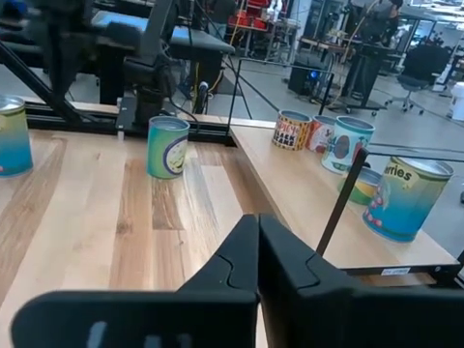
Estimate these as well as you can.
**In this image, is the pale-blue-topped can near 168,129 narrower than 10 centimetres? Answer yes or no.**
Yes

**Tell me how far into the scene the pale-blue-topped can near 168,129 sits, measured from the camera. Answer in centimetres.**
49.1 centimetres

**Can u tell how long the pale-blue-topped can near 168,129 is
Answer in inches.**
4.1 inches

